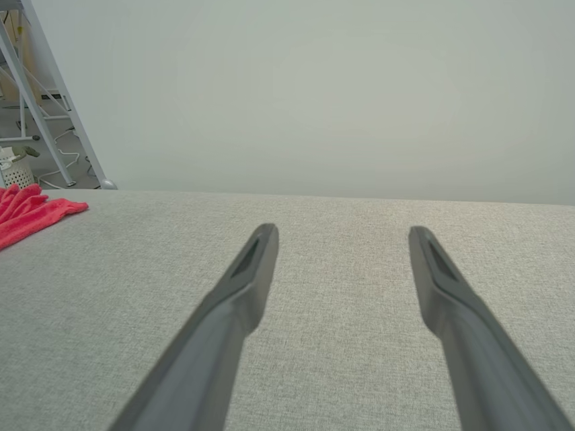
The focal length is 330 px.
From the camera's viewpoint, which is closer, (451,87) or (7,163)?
(451,87)

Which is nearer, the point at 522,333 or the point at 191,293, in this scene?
the point at 522,333

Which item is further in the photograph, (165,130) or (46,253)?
(165,130)

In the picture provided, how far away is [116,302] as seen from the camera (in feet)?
1.091

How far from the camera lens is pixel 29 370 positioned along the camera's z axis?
0.286 m

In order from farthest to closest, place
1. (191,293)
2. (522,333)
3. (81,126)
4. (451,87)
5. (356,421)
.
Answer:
1. (81,126)
2. (451,87)
3. (191,293)
4. (522,333)
5. (356,421)

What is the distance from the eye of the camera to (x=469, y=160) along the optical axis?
57.3 cm

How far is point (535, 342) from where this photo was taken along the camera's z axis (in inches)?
9.42

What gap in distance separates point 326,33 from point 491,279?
0.454 m

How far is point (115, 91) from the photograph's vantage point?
73.2 centimetres

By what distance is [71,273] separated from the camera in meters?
0.379

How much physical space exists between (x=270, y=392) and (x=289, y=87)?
20.25 inches

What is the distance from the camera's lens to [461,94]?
51.5 cm

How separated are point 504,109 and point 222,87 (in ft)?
1.688

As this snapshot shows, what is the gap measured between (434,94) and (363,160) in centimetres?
17.9

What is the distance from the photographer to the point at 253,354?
0.878 ft

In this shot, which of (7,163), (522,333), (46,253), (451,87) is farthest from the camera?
(7,163)

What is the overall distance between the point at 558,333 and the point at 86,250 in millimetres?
487

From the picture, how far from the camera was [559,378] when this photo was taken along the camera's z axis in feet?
0.704

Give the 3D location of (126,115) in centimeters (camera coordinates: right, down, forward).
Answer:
(-35.2, -22.0, 76.2)

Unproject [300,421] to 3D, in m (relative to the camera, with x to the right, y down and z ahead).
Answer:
(0.009, 0.137, 0.222)

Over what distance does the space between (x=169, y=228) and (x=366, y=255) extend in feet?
0.813

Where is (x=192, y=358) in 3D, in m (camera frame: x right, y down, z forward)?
(-0.019, 0.028, 0.068)
